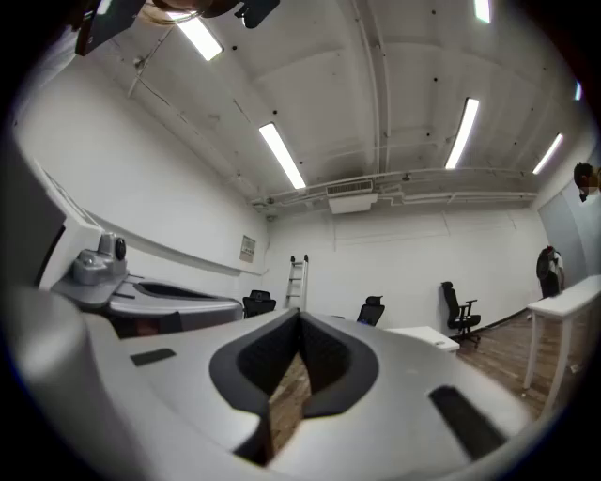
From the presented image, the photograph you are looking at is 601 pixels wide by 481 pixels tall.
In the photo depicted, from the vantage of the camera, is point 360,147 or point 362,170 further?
point 362,170

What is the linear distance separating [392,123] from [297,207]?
116.42 inches

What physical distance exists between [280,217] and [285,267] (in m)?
1.498

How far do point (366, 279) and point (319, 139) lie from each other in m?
2.860

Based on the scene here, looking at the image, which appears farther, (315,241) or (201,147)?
(315,241)

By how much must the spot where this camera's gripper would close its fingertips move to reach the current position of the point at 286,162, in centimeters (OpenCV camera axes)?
(-19.3, -121.0, 191.0)

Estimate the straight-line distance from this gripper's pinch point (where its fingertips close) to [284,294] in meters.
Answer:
3.360

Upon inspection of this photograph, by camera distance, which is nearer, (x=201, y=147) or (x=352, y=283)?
(x=201, y=147)

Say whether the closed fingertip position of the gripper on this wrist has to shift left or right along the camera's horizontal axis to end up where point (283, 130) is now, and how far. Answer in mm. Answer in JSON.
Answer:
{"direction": "left", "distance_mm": 282}

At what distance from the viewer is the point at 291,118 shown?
189.9 centimetres

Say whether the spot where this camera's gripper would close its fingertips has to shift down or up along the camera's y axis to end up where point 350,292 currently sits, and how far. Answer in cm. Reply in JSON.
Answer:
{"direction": "down", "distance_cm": 108.6}

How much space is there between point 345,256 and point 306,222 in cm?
138.8

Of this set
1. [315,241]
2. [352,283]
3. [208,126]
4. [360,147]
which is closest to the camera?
[208,126]

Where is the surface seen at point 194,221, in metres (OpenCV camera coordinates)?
(-1.722, -0.264, 2.001)

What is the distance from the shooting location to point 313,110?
175.7cm

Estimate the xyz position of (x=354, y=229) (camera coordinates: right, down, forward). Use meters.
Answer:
(1.294, -0.182, 3.225)

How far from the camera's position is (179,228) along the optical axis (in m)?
1.750

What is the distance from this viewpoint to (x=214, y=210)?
7.874 feet

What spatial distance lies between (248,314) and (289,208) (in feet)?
9.547

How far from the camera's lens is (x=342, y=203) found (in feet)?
9.678

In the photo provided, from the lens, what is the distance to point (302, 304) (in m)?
2.828

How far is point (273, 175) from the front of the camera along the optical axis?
290.3 cm

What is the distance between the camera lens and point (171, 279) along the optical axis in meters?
1.608

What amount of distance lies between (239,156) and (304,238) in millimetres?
2378

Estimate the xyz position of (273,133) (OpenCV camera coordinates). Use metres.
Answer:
(-0.339, -1.342, 1.579)

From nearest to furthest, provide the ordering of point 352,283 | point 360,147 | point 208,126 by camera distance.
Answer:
1. point 208,126
2. point 360,147
3. point 352,283

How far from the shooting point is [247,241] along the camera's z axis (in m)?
3.198
